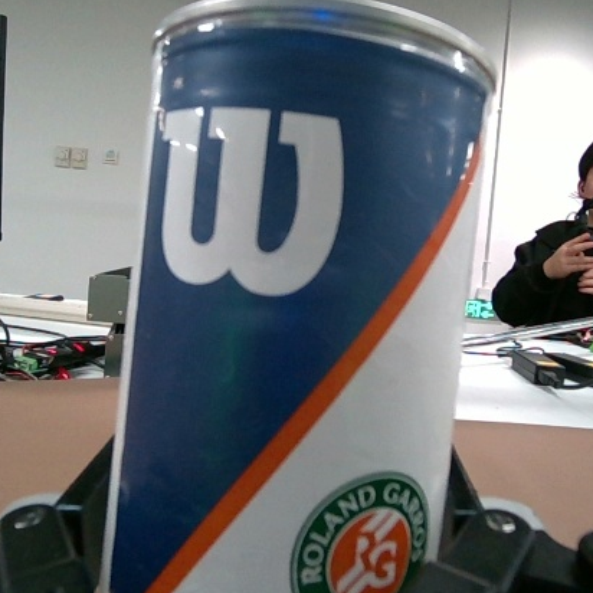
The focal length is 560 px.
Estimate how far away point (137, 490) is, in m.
0.101
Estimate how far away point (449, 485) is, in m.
0.124
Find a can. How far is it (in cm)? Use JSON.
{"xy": [291, 370], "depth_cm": 9.3}
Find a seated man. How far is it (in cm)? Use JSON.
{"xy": [569, 274], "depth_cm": 134.9}
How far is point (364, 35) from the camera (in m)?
0.091
